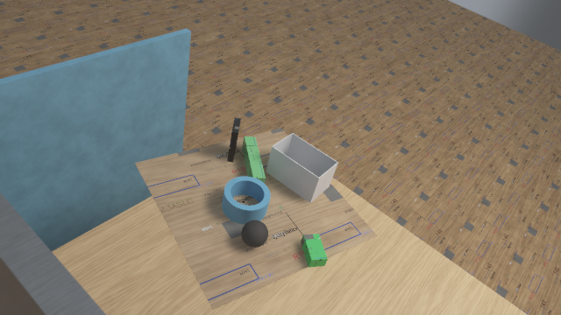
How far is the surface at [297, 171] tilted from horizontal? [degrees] 90°.
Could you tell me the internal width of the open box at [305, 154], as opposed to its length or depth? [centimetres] 8.1 cm.
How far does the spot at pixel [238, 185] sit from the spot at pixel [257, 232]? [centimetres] 15.2 cm.
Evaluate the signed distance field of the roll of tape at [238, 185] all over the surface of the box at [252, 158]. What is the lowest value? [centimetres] 0.8 cm.
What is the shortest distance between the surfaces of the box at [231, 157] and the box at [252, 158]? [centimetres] 1.6 cm.
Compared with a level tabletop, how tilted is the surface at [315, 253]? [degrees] 1°.
